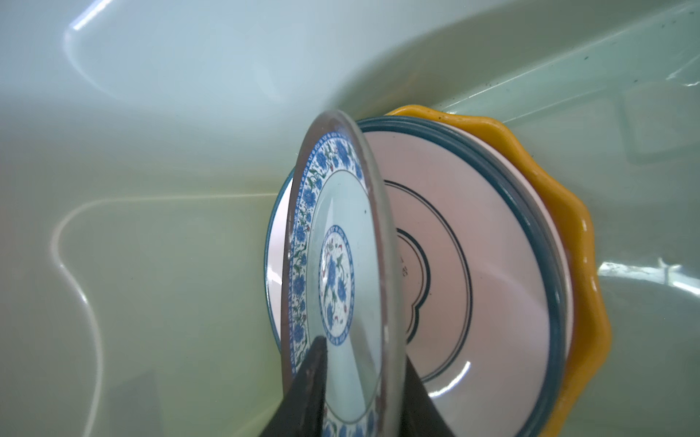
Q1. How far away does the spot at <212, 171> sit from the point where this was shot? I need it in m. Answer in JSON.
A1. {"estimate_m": 0.17}

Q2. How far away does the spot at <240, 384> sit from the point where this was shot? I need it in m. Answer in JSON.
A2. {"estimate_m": 0.17}

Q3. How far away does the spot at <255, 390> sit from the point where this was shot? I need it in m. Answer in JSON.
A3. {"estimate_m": 0.17}

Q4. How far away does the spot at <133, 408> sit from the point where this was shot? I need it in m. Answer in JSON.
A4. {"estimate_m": 0.13}

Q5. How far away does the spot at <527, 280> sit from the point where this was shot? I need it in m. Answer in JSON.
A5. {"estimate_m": 0.10}

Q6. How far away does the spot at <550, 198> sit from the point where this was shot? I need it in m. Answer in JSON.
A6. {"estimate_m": 0.11}

